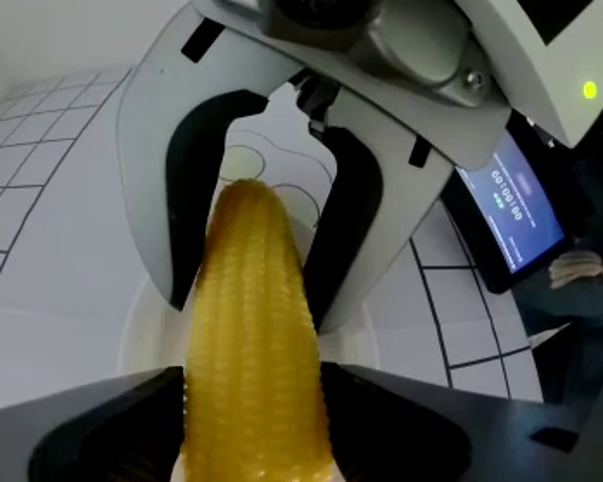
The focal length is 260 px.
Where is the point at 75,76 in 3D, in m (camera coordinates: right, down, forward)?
(-0.323, -0.253, 0.257)

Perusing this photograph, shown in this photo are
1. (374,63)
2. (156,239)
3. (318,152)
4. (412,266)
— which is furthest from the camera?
(318,152)

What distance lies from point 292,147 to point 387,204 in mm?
148

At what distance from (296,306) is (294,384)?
25 mm

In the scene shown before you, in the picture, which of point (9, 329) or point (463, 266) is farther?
point (463, 266)

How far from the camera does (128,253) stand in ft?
0.461

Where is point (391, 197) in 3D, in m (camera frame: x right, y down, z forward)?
(0.035, -0.017, 0.102)

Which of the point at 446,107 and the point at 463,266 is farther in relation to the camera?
the point at 463,266

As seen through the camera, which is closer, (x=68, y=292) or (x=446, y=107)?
(x=446, y=107)

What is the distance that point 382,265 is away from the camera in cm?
11.2

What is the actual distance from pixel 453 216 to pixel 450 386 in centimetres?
14.1

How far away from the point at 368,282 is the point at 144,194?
0.330 ft

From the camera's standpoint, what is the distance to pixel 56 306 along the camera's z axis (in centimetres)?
10.9

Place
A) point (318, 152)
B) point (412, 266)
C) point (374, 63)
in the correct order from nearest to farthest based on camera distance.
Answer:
point (374, 63) → point (412, 266) → point (318, 152)

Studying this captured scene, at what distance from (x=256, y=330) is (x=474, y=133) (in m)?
0.106

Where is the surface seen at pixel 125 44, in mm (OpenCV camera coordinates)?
(-237, -289, 264)

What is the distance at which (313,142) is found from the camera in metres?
0.237

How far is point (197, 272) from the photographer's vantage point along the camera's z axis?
0.109m

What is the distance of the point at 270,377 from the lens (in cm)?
6.0

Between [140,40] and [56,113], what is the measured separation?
161mm

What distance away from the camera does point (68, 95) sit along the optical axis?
8.98 inches

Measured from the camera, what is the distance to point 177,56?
7.1cm

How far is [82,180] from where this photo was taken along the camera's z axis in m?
0.163
